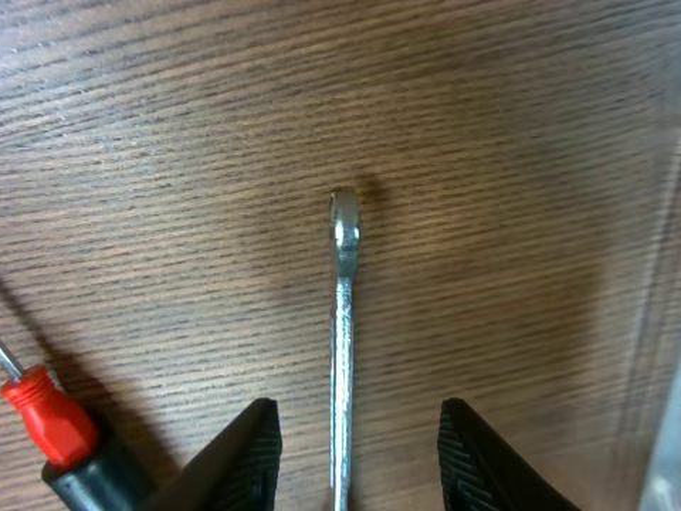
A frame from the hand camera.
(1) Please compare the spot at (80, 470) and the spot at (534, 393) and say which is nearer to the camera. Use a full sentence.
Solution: Depth-wise, of the spot at (80, 470) and the spot at (534, 393), the nearer is the spot at (80, 470).
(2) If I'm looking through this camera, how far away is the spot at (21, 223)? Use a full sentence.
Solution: The distance between the lens and the spot at (21, 223) is 107 mm.
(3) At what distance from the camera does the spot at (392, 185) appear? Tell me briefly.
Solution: The scene depth at the spot at (392, 185) is 109 mm.
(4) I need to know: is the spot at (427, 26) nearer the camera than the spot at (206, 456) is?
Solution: no
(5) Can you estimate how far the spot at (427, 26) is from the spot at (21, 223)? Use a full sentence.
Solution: The real-world distance between the spot at (21, 223) and the spot at (427, 26) is approximately 100 mm.
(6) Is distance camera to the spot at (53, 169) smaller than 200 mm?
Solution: yes
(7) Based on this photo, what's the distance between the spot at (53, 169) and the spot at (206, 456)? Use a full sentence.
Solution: As the crow flies, the spot at (53, 169) to the spot at (206, 456) is 73 mm.
